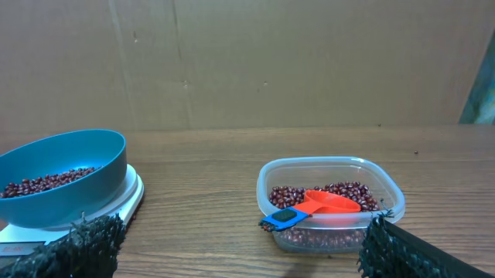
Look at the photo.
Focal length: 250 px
distance from fingertips to the scale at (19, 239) = 36.0 centimeters
the blue bowl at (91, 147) separation from fingertips = 39.1 centimeters
